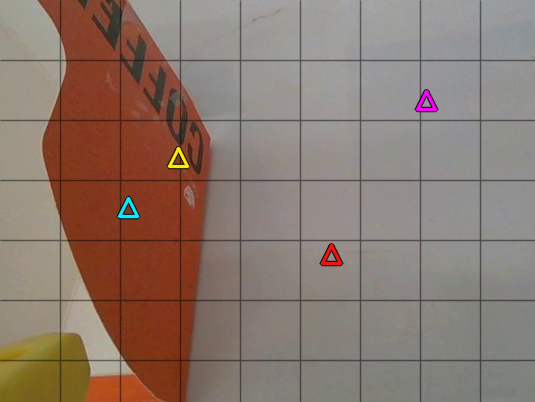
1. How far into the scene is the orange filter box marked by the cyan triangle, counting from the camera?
The depth is 14.3 cm.
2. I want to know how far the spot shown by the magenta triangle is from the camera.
It's 23.1 cm away.
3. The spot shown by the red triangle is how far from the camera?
Close to 18.5 cm.
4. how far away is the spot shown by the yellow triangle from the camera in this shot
About 18.9 cm.
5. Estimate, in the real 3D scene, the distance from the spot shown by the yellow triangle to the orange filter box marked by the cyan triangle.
Roughly 5.0 cm in a straight line.
